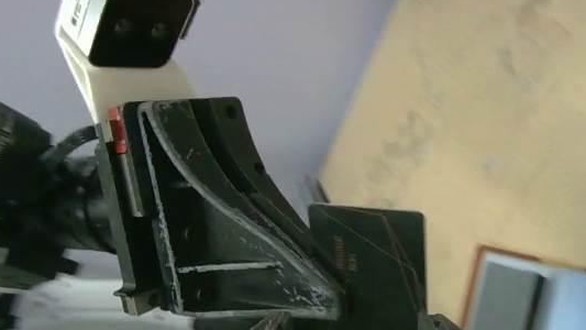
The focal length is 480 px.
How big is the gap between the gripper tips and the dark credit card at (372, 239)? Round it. around 5 centimeters
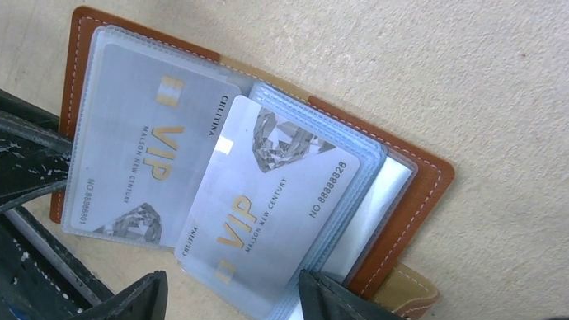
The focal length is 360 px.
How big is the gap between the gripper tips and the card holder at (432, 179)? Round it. around 8 centimeters
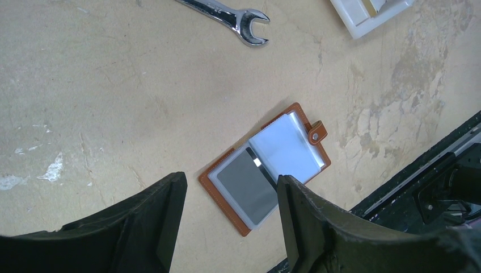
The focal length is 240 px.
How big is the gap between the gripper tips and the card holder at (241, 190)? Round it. around 15 centimeters
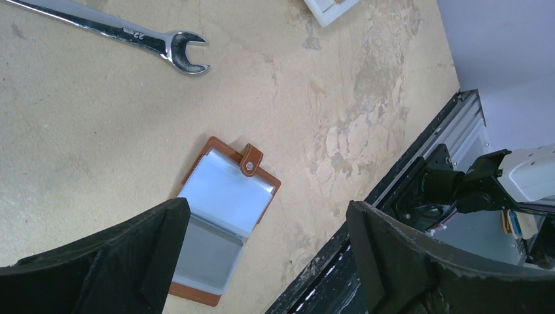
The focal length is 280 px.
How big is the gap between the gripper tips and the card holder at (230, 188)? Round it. around 16 centimeters
